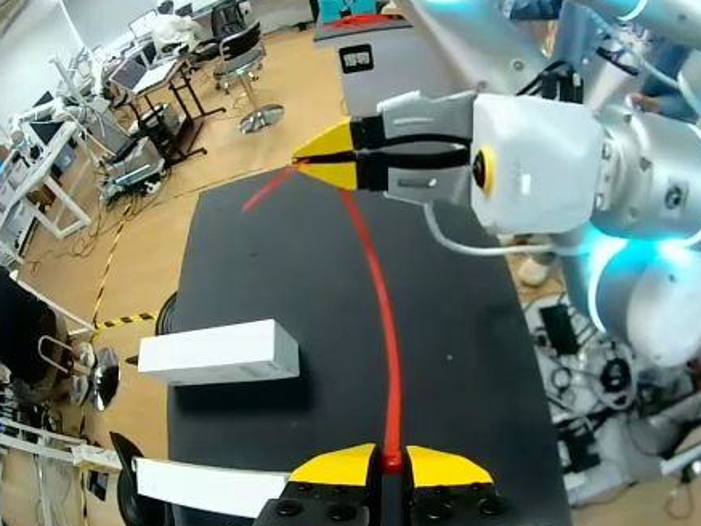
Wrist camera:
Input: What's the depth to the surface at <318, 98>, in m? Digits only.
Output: 2.519
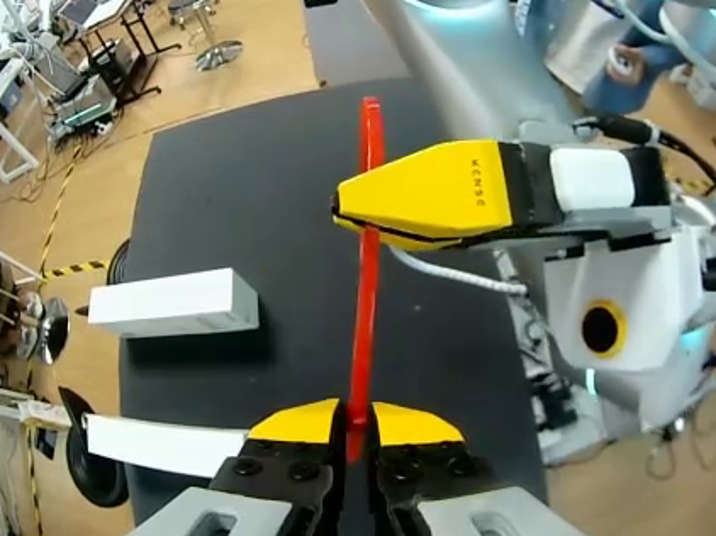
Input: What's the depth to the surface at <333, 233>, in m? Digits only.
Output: 0.611
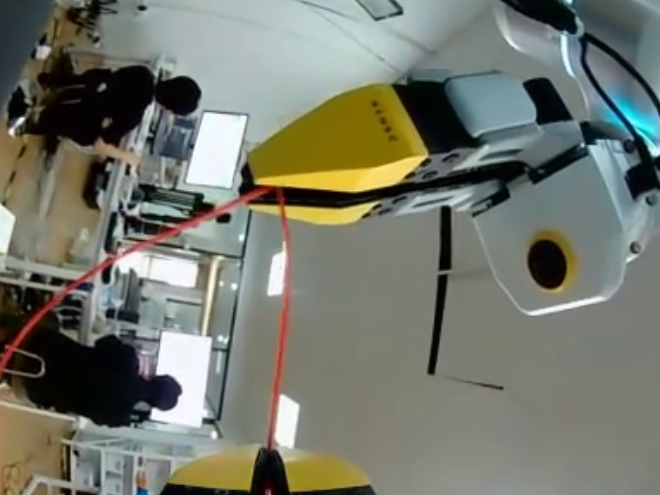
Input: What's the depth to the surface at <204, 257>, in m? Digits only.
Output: 6.014
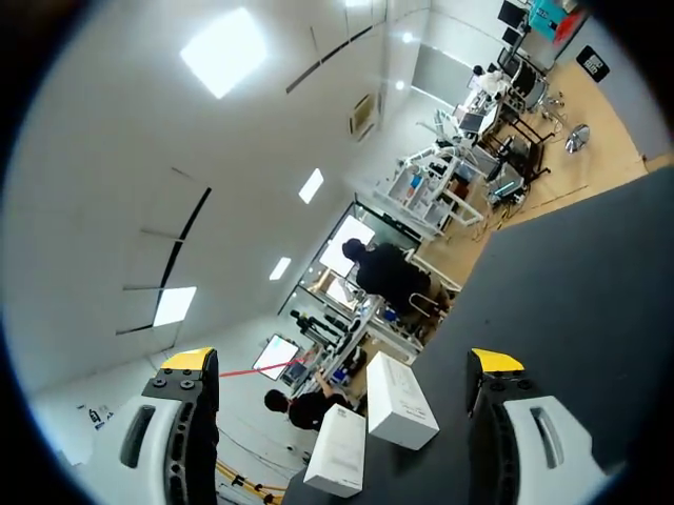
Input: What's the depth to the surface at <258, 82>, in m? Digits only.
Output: 1.405
